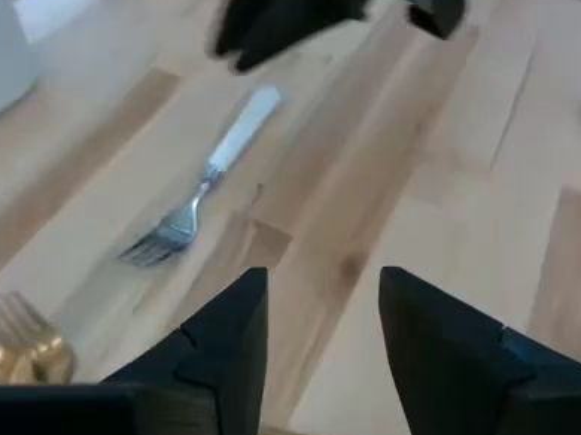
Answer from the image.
| the silver fork near column 172, row 237 distance from fingertips | 184 millimetres |
| the gold fork near column 26, row 332 left/right of gripper | Left |
| the gold fork near column 26, row 332 offset from the jaw tips along pointing direction | 111 millimetres |
